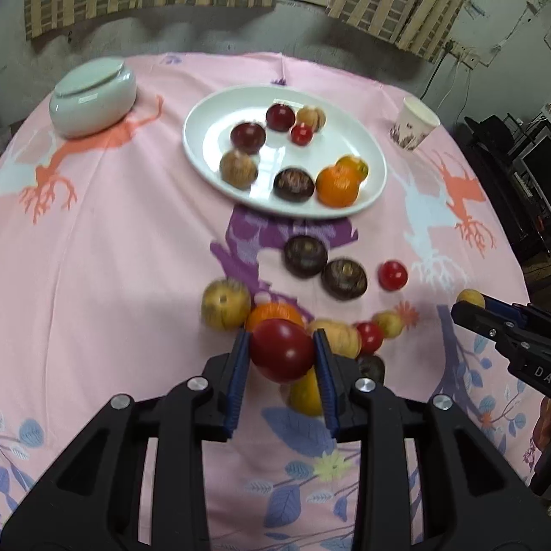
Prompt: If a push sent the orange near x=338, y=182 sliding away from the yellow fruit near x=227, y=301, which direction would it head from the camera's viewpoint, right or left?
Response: right

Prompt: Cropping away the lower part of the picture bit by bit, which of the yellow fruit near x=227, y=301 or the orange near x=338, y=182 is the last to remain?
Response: the orange

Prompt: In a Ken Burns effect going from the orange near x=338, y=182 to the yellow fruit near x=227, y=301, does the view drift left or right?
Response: left

